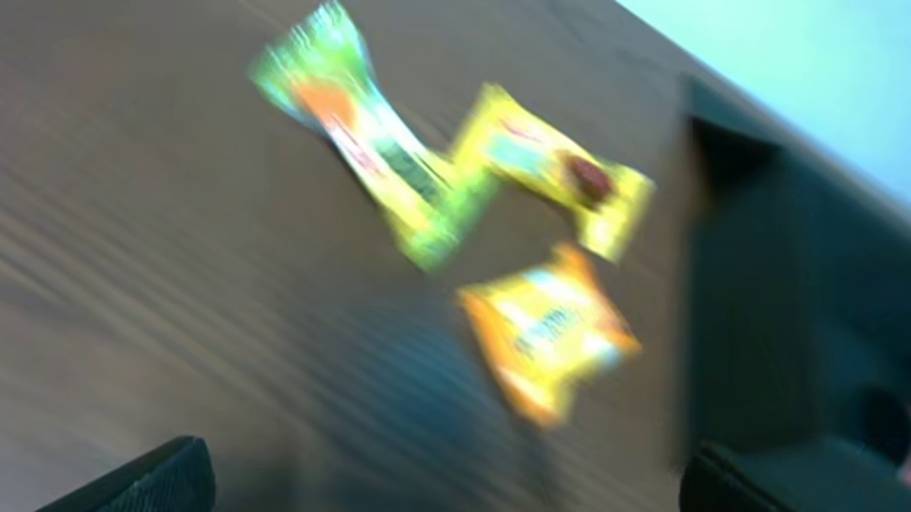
Which way the green packet at (310,73) moves to reach the yellow packet at (551,326), left or right in the image: right.
The way the yellow packet at (551,326) must go, vertically in the frame, to land at the green packet at (310,73) is up.
